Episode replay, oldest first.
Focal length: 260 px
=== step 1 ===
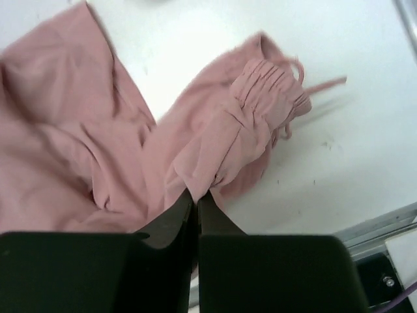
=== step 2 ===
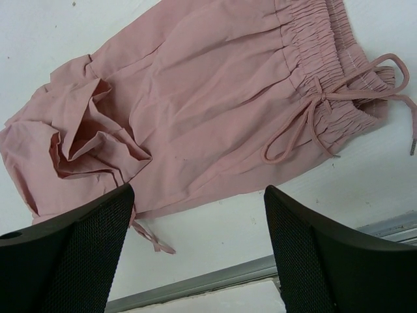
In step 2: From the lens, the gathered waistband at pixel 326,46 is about 232 mm away.
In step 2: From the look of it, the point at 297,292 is 95 mm from the camera.
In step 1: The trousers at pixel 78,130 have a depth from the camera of 356 mm.
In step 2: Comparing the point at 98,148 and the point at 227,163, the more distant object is the point at 98,148.
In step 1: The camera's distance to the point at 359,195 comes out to 357 mm.
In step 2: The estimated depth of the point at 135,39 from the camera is 347 mm.
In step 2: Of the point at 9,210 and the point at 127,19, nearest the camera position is the point at 127,19.
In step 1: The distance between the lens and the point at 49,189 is 347 mm.
